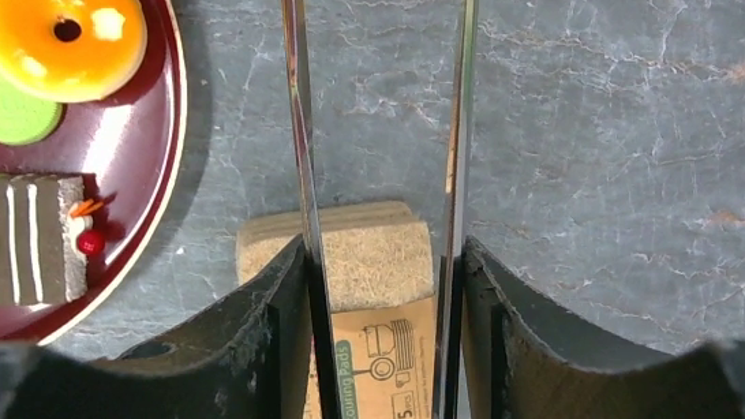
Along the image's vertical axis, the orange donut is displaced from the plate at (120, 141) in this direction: up.
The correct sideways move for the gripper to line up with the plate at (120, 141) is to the left.
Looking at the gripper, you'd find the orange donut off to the left in this shot.
